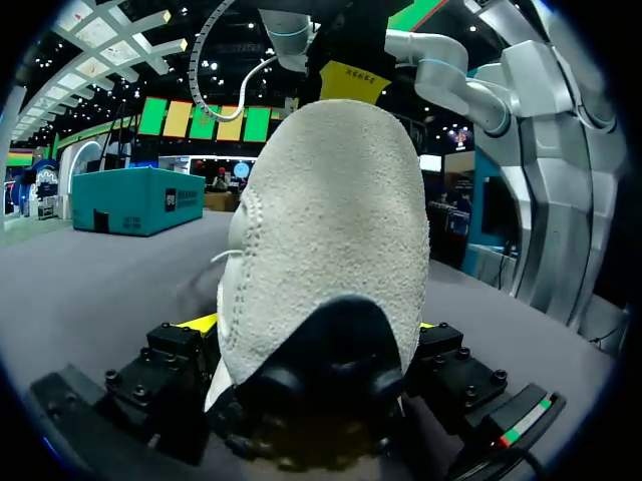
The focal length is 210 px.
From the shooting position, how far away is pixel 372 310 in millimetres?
50

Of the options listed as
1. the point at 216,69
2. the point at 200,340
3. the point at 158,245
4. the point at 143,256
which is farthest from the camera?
the point at 216,69

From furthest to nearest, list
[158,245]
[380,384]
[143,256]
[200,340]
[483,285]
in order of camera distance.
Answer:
[158,245] → [483,285] → [143,256] → [200,340] → [380,384]

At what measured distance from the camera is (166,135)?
3910mm

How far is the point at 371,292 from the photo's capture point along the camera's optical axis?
0.052m

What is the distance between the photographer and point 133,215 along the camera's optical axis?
0.315m

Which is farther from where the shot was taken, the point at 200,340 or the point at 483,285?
the point at 483,285

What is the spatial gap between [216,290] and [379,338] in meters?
0.184

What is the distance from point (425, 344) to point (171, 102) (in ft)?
20.779

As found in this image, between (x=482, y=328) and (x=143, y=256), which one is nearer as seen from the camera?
(x=482, y=328)

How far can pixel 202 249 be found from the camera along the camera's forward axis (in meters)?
0.317

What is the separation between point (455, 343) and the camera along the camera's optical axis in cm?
6.4

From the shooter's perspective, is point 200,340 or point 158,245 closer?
point 200,340

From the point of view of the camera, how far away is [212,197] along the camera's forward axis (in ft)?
9.574

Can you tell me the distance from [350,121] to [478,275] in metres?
1.261

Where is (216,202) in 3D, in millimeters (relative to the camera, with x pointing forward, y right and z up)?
(2959, -1483, 562)

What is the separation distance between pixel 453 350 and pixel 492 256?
1161 millimetres

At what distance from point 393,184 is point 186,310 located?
6.80 inches

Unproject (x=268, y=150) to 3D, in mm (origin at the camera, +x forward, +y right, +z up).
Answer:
(61, -14, 28)

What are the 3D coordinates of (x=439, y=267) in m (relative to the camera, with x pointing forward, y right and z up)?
(0.363, 0.247, -0.053)

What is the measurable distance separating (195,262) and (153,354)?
22.8 centimetres

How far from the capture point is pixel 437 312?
18.6 cm

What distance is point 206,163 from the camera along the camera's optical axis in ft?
13.822
